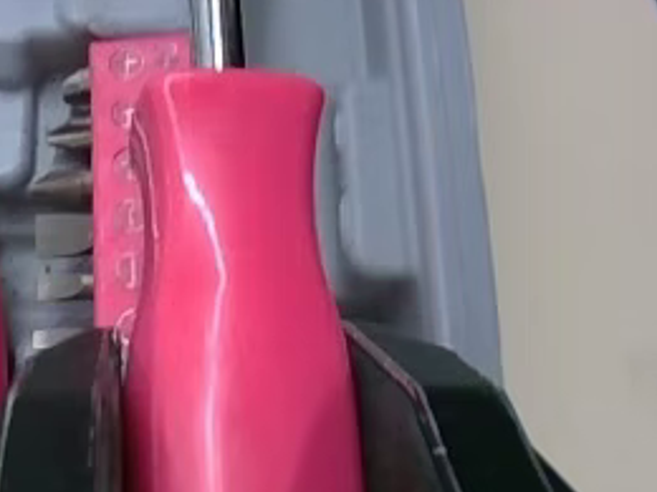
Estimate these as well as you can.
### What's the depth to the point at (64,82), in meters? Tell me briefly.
Looking through the camera, the point at (64,82) is about 0.139 meters away.

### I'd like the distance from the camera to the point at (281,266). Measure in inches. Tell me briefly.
From the viewpoint of this photo, the point at (281,266) is 3.5 inches away.

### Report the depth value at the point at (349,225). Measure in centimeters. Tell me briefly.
The depth of the point at (349,225) is 13.0 centimeters.

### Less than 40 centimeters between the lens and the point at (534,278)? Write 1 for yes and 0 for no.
1

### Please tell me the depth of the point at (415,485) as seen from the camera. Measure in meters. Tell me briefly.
The z-distance from the camera to the point at (415,485) is 0.071 meters.

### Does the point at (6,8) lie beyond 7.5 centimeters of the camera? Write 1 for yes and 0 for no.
1

